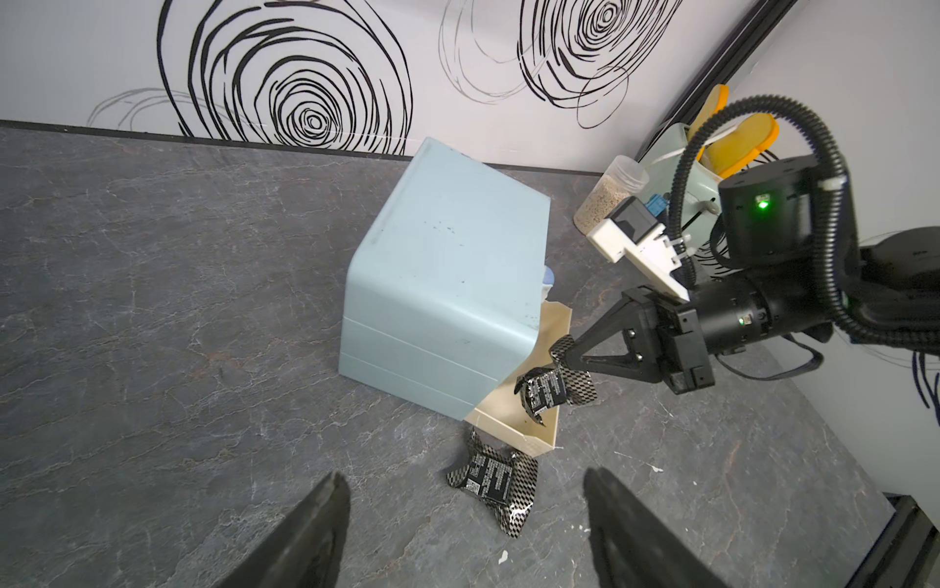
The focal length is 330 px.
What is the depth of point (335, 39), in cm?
43.5
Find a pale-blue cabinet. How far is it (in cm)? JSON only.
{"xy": [441, 285], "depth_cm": 21.4}
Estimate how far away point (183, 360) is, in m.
0.289
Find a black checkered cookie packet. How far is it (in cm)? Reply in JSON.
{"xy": [547, 395], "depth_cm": 30.0}
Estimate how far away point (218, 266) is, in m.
0.344
